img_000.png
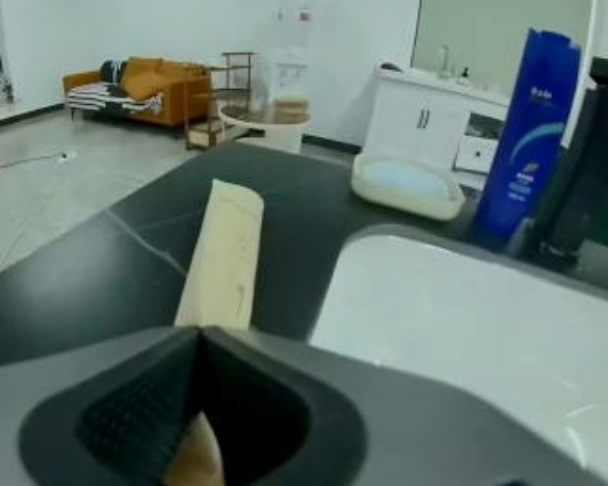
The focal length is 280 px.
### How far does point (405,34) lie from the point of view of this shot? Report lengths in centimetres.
205 cm.

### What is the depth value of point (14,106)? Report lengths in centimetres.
204 cm.

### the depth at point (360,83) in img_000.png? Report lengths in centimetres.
235 cm.

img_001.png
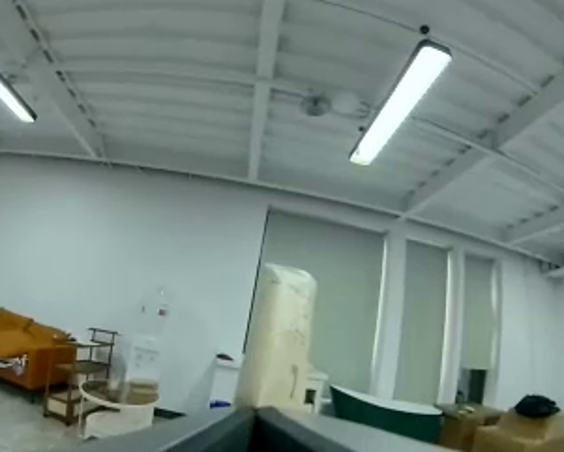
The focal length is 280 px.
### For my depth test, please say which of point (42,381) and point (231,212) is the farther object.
Point (231,212).

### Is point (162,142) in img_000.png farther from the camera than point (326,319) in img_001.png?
No.

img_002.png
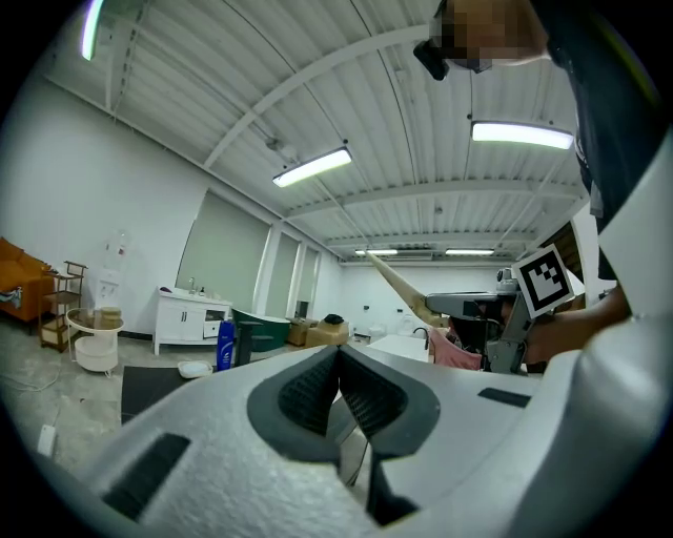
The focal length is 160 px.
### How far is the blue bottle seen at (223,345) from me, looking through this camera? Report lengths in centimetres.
44 cm.

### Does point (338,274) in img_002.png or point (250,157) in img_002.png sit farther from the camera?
Point (338,274) in img_002.png.

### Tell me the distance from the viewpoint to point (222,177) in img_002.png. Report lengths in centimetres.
215 cm.

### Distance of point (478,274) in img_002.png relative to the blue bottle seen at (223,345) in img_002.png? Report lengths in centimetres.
554 cm.

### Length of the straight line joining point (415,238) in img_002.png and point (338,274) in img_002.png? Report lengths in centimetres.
295 cm.

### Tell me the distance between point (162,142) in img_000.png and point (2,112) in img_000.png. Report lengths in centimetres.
245 cm.

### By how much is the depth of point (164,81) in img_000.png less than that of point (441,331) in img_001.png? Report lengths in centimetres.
131 cm.

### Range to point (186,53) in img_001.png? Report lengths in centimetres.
198 cm.

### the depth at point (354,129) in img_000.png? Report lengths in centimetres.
259 cm.

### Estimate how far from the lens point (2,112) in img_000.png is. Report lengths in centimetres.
192 cm.

